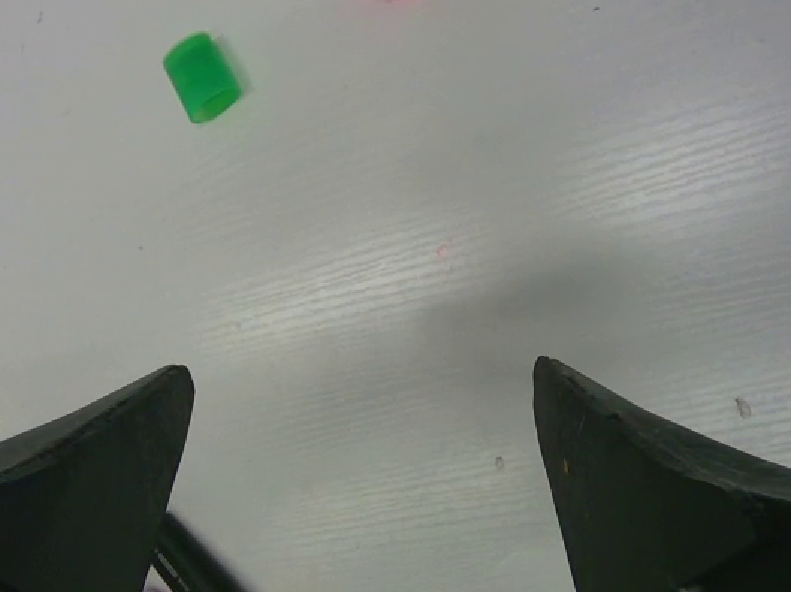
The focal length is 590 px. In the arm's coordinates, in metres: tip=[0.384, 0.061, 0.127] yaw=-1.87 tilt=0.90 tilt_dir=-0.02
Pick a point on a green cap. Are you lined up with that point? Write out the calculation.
Green cap: at (207, 85)
Spot straight below the gripper: (451, 338)
Gap right in the picture: about -0.103 m
Gap up in the picture: about 0.111 m
Picture right, in the arm's axes = (cos(yaw), sin(yaw)) = (cos(-1.87), sin(-1.87)) = (-0.295, -0.956)
Picture up, in the arm's axes = (-sin(yaw), cos(yaw)) = (0.956, -0.295)
Move = gap right * picture right + gap up * picture up = -0.103 * (-0.295, -0.956) + 0.111 * (0.956, -0.295) = (0.137, 0.066) m
Target = tip + move = (0.384, 0.061) + (0.137, 0.066) = (0.521, 0.127) m
Length of the move = sqrt(0.137^2 + 0.066^2) = 0.152 m
Lined up (within 0.02 m)? 0.152 >= 0.02, so no
